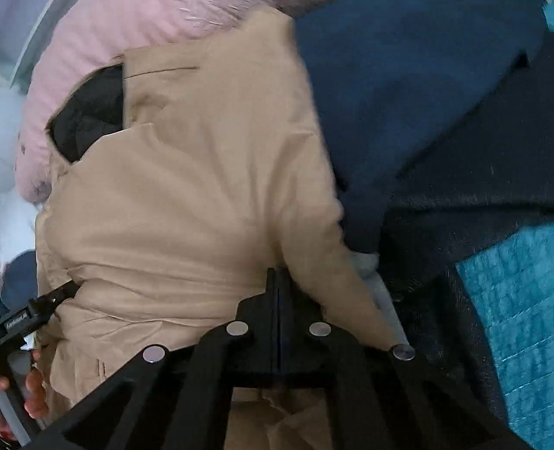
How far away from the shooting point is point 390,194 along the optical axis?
0.341ft

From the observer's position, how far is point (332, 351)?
7.0 cm

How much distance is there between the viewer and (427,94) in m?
0.10

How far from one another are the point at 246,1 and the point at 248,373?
251 mm

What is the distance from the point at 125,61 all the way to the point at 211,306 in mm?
229

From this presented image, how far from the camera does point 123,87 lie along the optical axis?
0.641 feet

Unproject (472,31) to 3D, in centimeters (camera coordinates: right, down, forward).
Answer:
(12.4, -11.9, 9.9)

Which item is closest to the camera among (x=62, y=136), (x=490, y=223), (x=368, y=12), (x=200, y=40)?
(x=490, y=223)

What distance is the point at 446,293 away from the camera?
0.09 metres

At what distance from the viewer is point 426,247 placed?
98 millimetres

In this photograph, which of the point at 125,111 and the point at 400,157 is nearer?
the point at 400,157

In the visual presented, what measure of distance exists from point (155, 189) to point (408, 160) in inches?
5.13

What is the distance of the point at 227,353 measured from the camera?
0.07 m

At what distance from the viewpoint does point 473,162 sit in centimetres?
9.5

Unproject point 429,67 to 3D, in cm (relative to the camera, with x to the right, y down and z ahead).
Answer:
(7.9, -7.9, 10.2)

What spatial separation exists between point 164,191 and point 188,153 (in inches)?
0.99

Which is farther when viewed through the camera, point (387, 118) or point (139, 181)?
point (139, 181)

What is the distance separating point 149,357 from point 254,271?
0.07 metres

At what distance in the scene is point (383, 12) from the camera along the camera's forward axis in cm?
13.5

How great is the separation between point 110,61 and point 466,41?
0.31 metres

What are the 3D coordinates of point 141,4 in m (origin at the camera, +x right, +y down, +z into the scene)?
(-0.133, -0.212, 0.167)

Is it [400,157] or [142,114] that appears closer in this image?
[400,157]

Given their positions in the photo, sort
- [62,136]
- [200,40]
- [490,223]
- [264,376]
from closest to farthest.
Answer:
[264,376] < [490,223] < [200,40] < [62,136]
